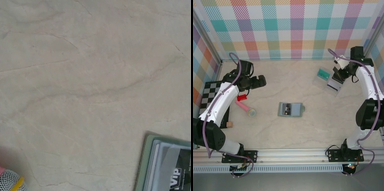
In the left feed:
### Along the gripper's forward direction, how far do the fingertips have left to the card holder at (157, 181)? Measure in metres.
About 0.130 metres, forward only.

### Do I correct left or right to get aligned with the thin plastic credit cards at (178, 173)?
My answer: right.

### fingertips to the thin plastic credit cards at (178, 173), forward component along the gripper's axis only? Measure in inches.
About 5.5 inches along the axis.

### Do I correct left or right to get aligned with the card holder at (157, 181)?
Right, that's it.

